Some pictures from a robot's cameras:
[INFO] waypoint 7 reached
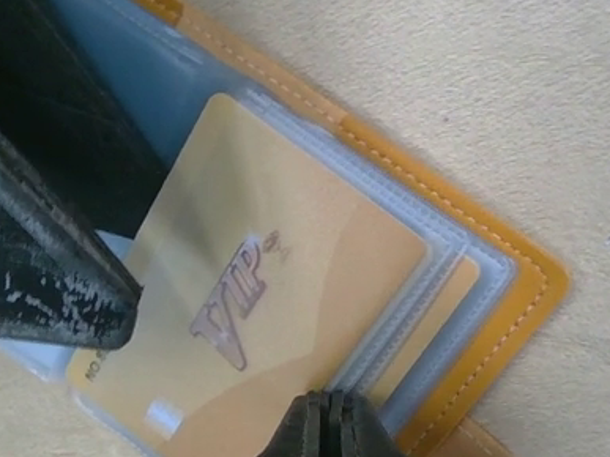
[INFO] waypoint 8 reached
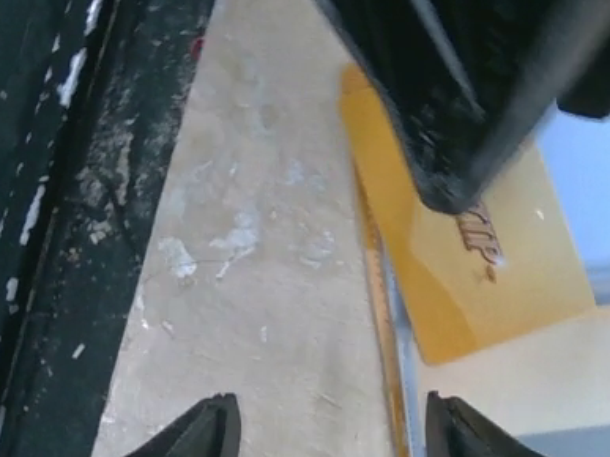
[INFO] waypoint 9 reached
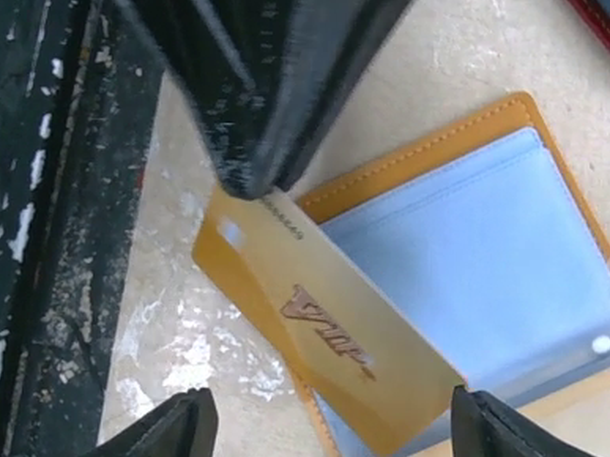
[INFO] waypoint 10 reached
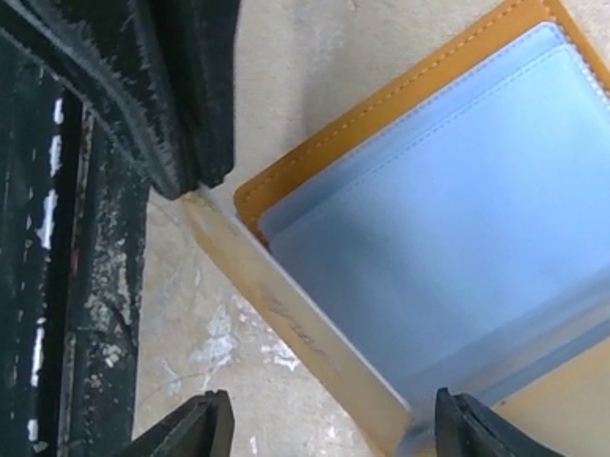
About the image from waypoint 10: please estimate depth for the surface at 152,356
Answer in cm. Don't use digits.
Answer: twenty-two centimetres
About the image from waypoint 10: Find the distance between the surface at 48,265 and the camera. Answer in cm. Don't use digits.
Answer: twenty-three centimetres
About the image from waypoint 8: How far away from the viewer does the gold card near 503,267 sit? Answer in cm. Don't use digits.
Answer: twenty centimetres
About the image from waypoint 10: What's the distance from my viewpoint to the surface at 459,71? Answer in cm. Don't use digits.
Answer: eighteen centimetres
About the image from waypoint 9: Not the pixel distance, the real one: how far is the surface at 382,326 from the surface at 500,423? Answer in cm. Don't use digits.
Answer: six centimetres
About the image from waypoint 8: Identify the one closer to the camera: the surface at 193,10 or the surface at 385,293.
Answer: the surface at 385,293
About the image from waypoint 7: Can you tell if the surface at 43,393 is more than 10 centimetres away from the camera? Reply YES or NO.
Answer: YES
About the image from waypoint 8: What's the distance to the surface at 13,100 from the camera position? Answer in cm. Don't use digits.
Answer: twenty-two centimetres
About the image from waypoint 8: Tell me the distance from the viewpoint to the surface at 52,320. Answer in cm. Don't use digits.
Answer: twenty-four centimetres
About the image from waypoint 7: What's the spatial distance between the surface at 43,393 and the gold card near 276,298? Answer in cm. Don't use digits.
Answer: eight centimetres
